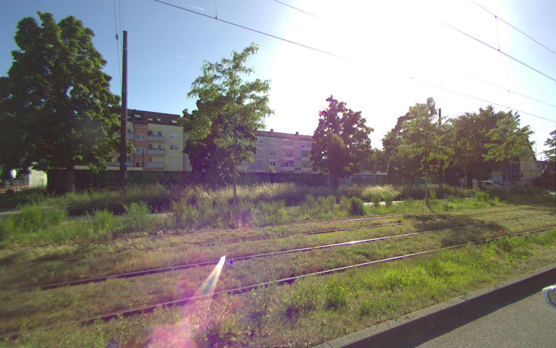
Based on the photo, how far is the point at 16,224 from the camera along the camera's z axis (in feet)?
25.1

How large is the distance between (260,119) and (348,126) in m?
22.1

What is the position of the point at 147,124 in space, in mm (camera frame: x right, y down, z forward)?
(-28700, -10676, 61538)

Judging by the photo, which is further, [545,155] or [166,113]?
[166,113]

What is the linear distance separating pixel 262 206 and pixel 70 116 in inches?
637

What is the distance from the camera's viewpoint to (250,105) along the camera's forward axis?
973 centimetres

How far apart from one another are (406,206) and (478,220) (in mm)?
4429

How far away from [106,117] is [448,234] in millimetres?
22089

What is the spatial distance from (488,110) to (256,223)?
118ft

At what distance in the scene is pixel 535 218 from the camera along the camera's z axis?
1084 centimetres

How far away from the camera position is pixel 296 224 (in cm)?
894

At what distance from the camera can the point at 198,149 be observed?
2272 centimetres

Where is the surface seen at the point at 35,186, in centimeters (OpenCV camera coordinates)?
(-1844, 72, 2150)

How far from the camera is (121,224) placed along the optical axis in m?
8.01

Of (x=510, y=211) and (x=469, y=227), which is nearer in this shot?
(x=469, y=227)

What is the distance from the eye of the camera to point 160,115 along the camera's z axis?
64824 millimetres

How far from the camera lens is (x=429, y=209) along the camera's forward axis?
13.4 metres

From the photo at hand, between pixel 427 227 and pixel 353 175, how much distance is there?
101 ft

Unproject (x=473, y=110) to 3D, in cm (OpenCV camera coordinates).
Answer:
(2207, -714, 3255)

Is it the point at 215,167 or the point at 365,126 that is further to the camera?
the point at 365,126

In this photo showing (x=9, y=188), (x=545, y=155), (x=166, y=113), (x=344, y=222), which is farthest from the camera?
(x=166, y=113)

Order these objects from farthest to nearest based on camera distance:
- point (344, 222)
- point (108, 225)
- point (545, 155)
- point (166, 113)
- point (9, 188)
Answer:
1. point (166, 113)
2. point (545, 155)
3. point (9, 188)
4. point (344, 222)
5. point (108, 225)

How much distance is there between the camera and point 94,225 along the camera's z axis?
25.8 ft
